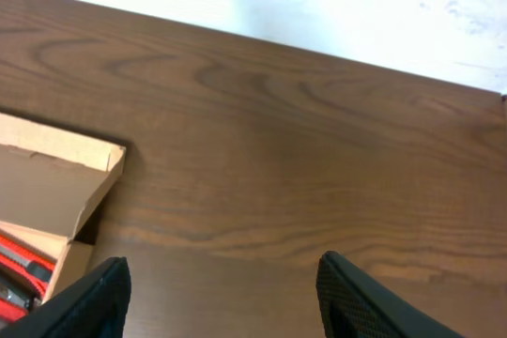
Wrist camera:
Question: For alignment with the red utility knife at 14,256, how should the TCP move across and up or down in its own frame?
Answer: 24.7 cm left; 17.4 cm down

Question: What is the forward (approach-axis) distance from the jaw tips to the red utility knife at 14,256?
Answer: 20.9 cm

